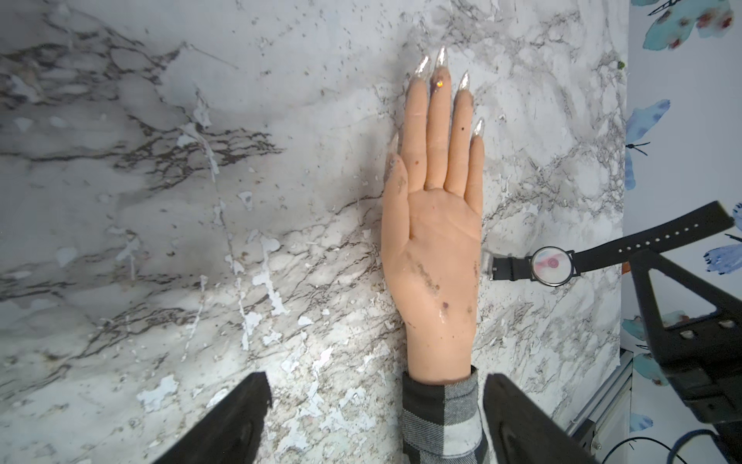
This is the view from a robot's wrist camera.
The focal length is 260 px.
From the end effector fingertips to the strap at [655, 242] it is 24.3 cm.
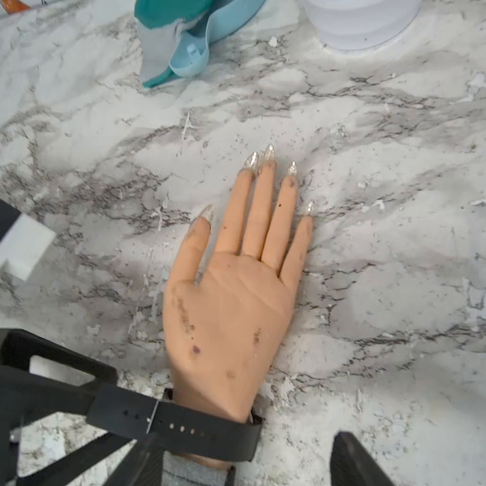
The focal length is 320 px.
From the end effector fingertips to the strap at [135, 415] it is 8.8 cm.
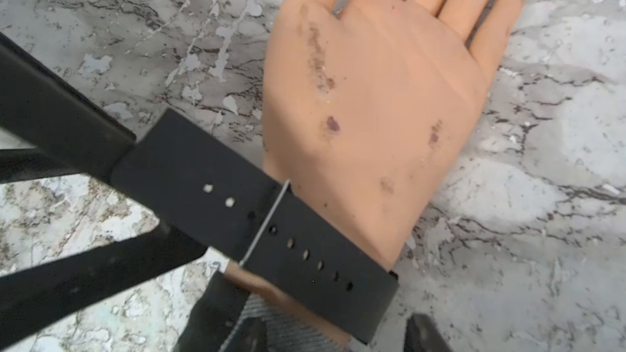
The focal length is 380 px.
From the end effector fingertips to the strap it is 3.8 cm.
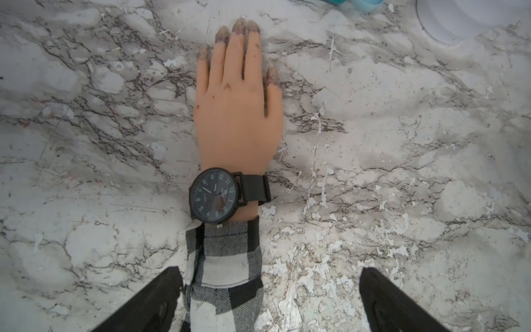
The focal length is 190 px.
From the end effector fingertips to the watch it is 6.7 cm.
